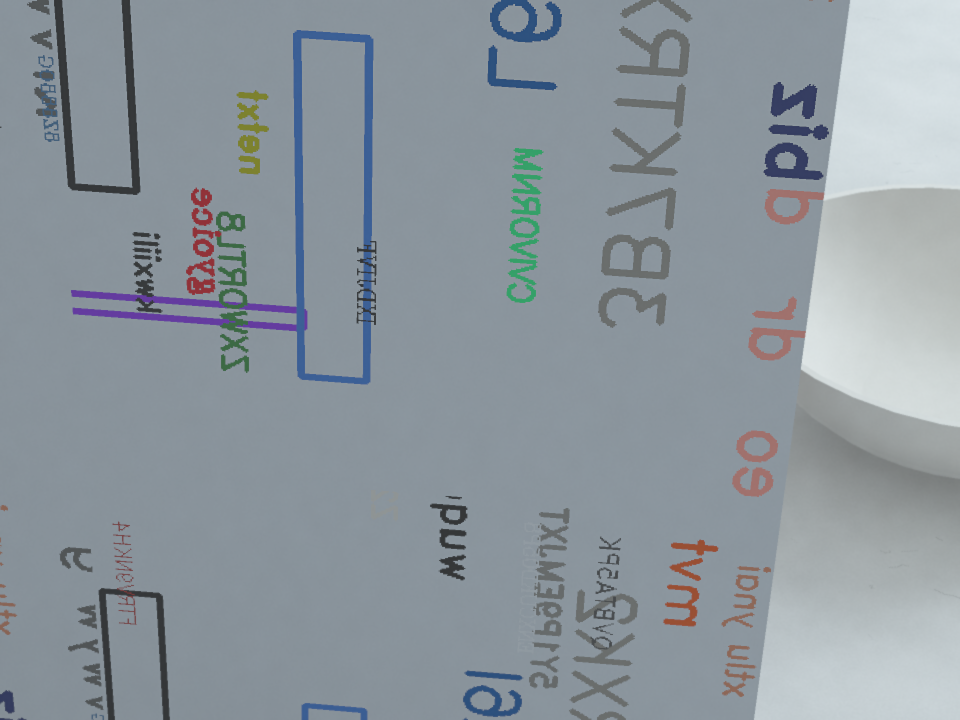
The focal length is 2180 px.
(1) So is the point at (901, 302) further from the camera than 60 centimeters, would you say?
Solution: yes
(2) So is the point at (368, 711) further from the camera than 100 centimeters, would you say?
Solution: no
(3) So is the point at (331, 479) further from the camera than 30 centimeters, would you say?
Solution: yes
(4) So is the point at (689, 246) further from the camera than 30 centimeters, would you say?
Solution: yes
(5) So is the point at (471, 114) further from the camera than 23 centimeters, would you say?
Solution: yes
(6) So is the point at (355, 503) further from the camera than 82 centimeters, would you say?
Solution: no
(7) Please report the distance between the lens and the point at (462, 20).
Solution: 43.7 centimeters
